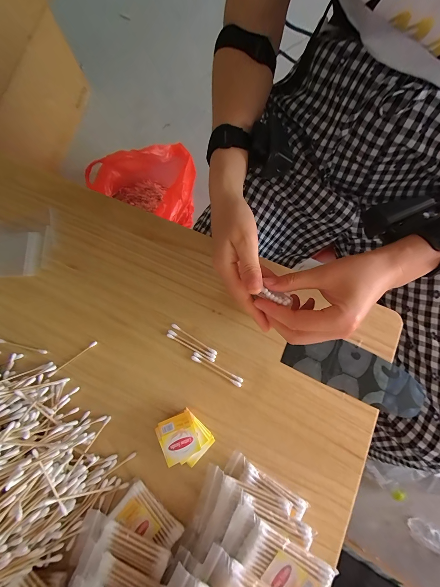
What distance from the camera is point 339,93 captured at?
287 millimetres

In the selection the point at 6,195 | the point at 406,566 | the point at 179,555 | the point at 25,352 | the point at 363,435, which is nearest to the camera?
the point at 179,555

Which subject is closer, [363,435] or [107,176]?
[363,435]

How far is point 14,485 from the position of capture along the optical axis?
23.4 cm

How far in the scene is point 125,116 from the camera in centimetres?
97.8

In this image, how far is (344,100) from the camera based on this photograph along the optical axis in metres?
0.285

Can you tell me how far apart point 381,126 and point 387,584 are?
0.985 metres

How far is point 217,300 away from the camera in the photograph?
33.2 centimetres

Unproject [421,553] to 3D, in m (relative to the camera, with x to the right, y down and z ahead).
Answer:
(0.574, 0.740, 0.682)

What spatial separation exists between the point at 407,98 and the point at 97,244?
42.3cm

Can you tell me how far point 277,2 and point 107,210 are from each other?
326 mm

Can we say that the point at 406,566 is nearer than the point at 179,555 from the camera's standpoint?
No

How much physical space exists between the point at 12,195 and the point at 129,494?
494 mm

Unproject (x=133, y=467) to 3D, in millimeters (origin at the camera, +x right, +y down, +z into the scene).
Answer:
(-101, 204, 281)

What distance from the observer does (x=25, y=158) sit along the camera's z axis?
1099 millimetres

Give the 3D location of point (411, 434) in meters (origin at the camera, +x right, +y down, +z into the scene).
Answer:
(0.265, 0.195, 0.332)

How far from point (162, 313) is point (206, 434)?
159mm

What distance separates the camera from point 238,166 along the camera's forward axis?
265 millimetres

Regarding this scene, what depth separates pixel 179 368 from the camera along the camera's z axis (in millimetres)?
310

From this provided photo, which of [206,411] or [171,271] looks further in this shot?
[171,271]

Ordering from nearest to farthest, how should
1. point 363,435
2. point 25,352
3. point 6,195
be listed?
point 363,435 → point 25,352 → point 6,195

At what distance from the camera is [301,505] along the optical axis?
0.260 metres

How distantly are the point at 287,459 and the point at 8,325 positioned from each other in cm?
40.5
